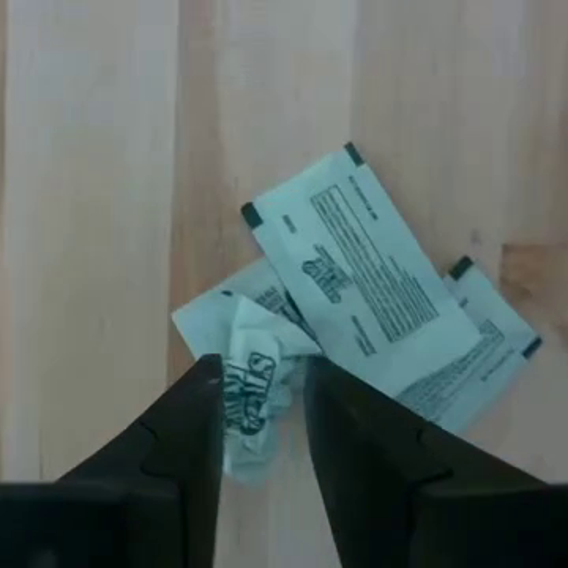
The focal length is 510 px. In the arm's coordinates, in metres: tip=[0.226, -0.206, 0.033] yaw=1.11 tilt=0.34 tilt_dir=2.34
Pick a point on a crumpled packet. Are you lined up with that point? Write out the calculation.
Crumpled packet: at (253, 379)
Where the gripper would land: (254, 365)
Error right in the image ≈ 0.000 m
Error up in the image ≈ -0.003 m
Image right, in the arm's axes = (cos(yaw), sin(yaw)) = (cos(1.11), sin(1.11)) = (0.445, 0.896)
Image up, in the arm's axes = (-sin(yaw), cos(yaw)) = (-0.896, 0.445)
Move = error right × image right + error up × image up = 0.000 × (0.445, 0.896) + (-0.003) × (-0.896, 0.445) = (0.003, -0.001) m
Target = tip + move = (0.226, -0.206) + (0.003, -0.001) = (0.229, -0.207) m
Distance to move = √(0.003² + (-0.001)²) = 0.003 m
Lined up (within 0.02 m)? 0.003 < 0.02, so yes
